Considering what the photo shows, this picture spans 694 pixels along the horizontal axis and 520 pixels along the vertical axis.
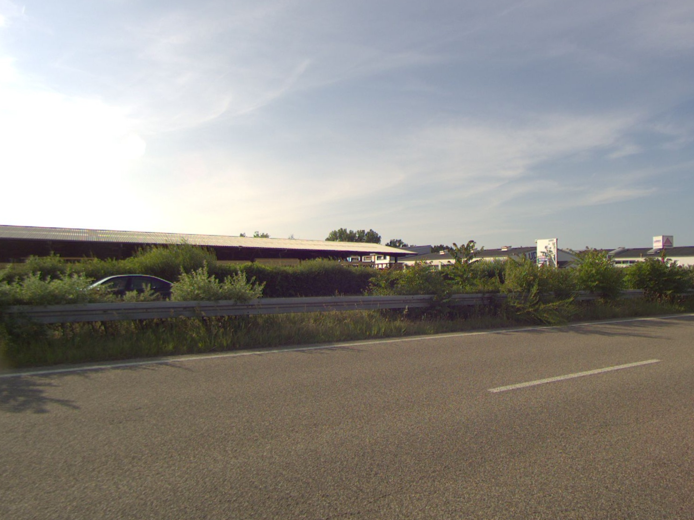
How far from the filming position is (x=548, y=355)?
757cm

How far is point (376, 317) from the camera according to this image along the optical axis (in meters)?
10.8

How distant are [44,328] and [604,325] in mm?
11953

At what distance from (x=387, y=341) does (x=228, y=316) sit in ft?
10.9

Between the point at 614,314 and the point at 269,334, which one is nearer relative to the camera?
the point at 269,334

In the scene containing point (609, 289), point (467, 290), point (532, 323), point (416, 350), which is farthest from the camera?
point (609, 289)

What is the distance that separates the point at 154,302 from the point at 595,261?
44.4 feet

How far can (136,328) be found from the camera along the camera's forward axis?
27.4 ft

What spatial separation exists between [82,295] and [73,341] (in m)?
1.11

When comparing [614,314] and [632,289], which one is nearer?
[614,314]

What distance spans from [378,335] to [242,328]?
2747 millimetres

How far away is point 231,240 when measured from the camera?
64.8m

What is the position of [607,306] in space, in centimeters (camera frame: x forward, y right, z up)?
(1446, 841, -145)

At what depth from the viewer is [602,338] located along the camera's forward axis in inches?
373

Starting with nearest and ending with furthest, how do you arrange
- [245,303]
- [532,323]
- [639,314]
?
[245,303] → [532,323] → [639,314]

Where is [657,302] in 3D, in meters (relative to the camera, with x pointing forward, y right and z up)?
(15.99, 11.11, -1.45)

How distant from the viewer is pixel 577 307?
13.7 m

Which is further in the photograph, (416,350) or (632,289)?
(632,289)

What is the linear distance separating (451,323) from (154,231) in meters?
62.6

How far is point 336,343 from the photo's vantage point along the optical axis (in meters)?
8.39

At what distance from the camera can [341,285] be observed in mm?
35210

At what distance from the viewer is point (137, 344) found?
7.66m

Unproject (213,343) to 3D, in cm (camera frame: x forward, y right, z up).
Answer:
(815, -232, -140)
